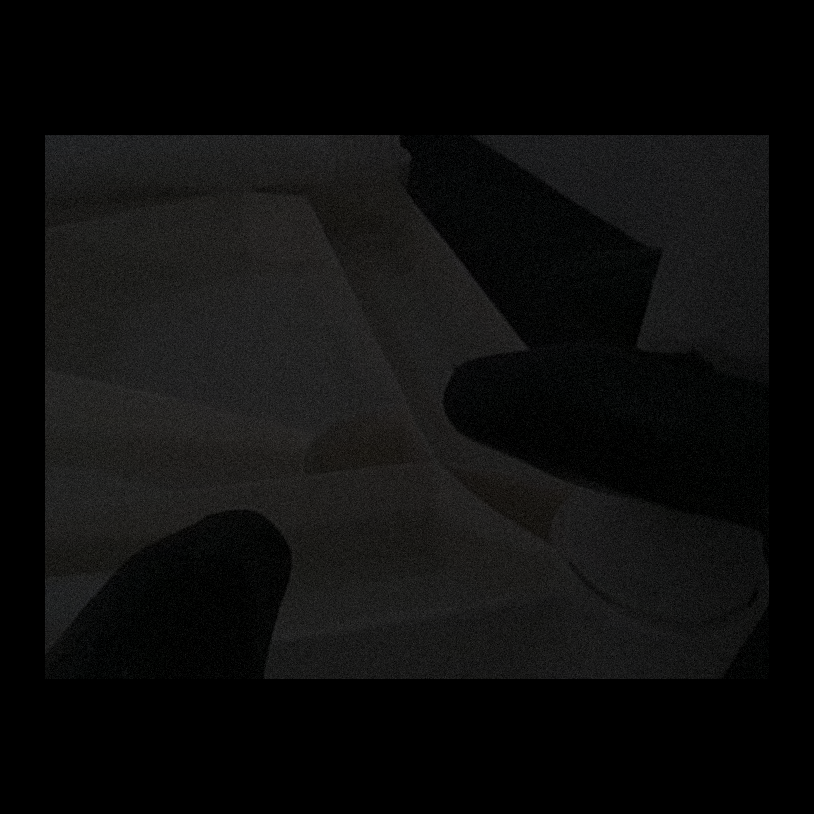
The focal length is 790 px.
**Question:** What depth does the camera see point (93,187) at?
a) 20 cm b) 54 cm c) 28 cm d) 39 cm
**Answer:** d

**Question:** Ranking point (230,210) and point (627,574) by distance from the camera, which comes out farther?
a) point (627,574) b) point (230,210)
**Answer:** b

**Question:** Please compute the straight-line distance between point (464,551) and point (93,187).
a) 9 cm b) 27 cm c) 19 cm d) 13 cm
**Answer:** b

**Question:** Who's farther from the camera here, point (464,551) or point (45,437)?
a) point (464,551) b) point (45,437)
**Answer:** b

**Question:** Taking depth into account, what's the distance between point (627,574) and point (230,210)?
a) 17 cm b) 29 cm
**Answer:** b

